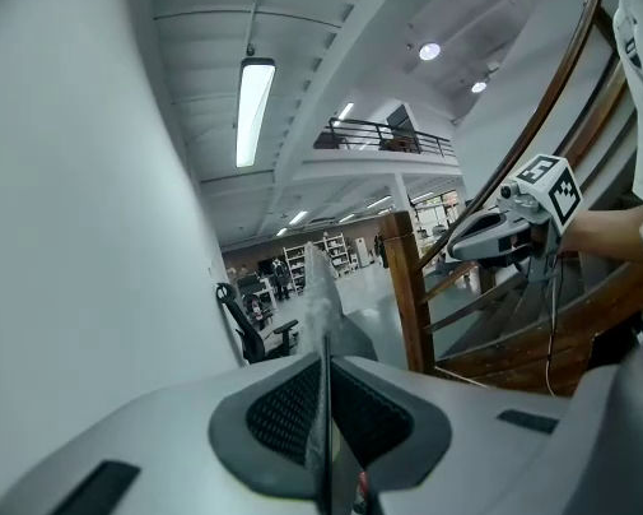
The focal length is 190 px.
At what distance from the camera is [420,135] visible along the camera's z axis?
4.472 m

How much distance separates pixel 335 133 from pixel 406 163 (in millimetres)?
1729

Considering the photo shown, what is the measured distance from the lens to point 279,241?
18.154 ft

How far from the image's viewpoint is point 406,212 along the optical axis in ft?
3.835

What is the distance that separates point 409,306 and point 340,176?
106.12 inches

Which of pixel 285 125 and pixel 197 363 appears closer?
pixel 197 363

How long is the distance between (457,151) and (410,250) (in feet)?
5.565

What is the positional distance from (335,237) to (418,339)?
176.67 inches

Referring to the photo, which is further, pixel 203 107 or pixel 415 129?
pixel 415 129

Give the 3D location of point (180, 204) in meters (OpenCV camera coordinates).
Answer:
(-0.909, -0.347, 1.052)

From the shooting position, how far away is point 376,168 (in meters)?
3.511

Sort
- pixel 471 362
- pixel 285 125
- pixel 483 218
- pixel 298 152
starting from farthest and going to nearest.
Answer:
1. pixel 298 152
2. pixel 285 125
3. pixel 471 362
4. pixel 483 218

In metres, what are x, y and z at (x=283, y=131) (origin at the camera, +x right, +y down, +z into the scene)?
(-0.438, -1.447, 1.965)

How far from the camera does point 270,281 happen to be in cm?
525.3

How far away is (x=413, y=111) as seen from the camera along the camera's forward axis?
177.05 inches

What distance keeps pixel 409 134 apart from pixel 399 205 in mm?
2387

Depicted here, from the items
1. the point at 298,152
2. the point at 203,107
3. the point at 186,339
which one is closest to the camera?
the point at 186,339

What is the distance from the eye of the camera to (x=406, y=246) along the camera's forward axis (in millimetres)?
1150

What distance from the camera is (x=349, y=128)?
365.2 cm

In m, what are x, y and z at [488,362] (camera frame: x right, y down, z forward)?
(1.021, 0.635, 0.849)

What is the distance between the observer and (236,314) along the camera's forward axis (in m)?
1.534

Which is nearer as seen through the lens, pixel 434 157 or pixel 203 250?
pixel 203 250

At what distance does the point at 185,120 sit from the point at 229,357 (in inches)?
77.85
